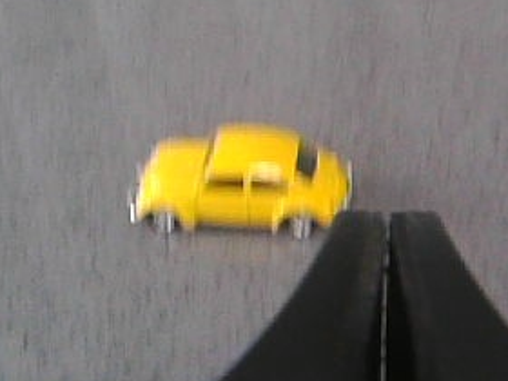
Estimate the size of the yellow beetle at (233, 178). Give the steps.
Actual span ~ 10.7 cm
Edges: (141, 175), (351, 183)
Span in pixels = sqrt((351 - 141)**2 + (183 - 175)**2) = 210 px
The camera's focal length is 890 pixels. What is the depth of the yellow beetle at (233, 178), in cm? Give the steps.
Depth = focal length * actual span / span in pixels = 890 * 10.7 / 210 = 45.3 cm
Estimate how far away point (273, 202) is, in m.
0.443
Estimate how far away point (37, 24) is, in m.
0.602
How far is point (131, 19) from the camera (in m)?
0.610
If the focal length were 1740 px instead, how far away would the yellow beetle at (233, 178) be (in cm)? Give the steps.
Depth = focal length * actual span / span in pixels = 1740 * 10.7 / 210 = 88.7 cm
